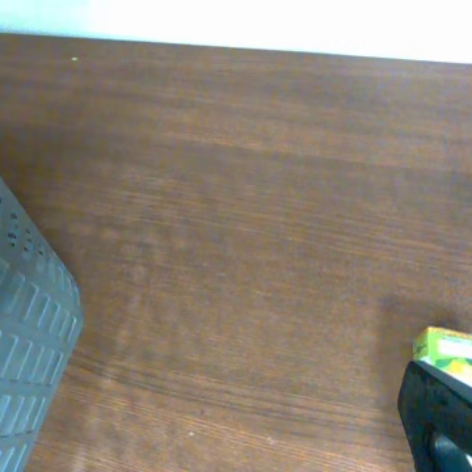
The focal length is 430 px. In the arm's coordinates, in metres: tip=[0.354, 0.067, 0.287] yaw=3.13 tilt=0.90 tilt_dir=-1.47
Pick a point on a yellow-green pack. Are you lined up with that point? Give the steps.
Yellow-green pack: pixel (464, 354)
Where the gripper would land if lowered straight down: (238, 424)
Error right in the picture ≈ 0.173 m
Error up in the picture ≈ 0.048 m
Picture right, in the arm's axes = (cos(yaw), sin(yaw)) = (cos(3.13), sin(3.13)) = (-1.000, 0.012)
Picture up, in the arm's axes = (-sin(yaw), cos(yaw)) = (-0.012, -1.000)
Move = error right × picture right + error up × picture up = 0.173 × (-1.000, 0.012) + 0.048 × (-0.012, -1.000) = (-0.174, -0.046) m
Goal = tip + move = (0.354, 0.067) + (-0.174, -0.046) = (0.180, 0.021) m
Distance to move = √((-0.174)² + (-0.046)²) = 0.180 m
Lined up (within 0.02 m)? 0.180 ≥ 0.02, so no
